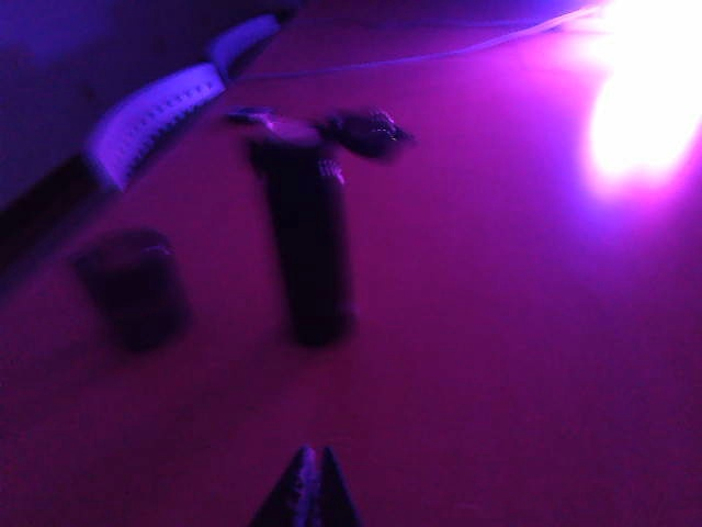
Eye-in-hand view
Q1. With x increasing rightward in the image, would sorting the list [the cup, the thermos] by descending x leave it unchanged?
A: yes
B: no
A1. B: no

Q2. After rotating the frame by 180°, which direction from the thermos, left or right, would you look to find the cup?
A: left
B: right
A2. B: right

